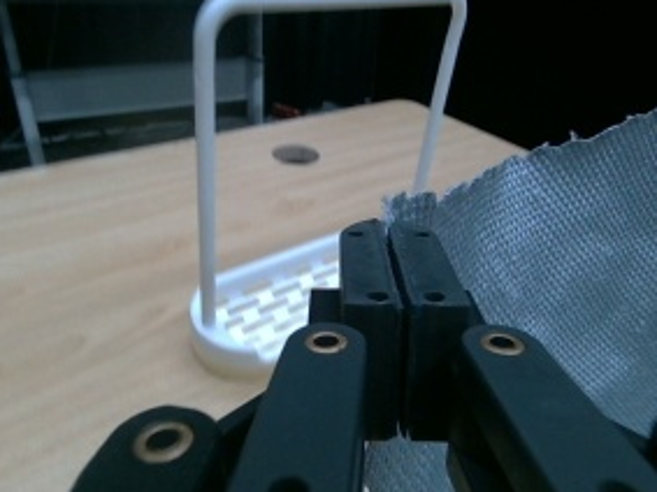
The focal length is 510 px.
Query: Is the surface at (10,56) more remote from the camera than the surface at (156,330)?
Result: yes
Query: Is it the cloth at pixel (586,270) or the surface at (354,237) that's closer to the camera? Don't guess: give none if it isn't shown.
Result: the surface at (354,237)
